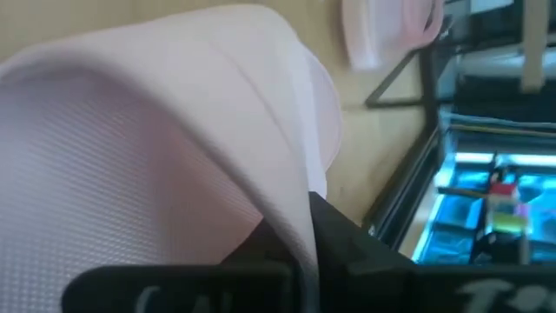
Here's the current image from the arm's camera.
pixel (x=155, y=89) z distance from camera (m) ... 0.067
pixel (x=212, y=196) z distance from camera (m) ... 0.137
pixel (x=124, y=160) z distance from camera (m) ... 0.117
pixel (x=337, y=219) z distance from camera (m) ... 0.075
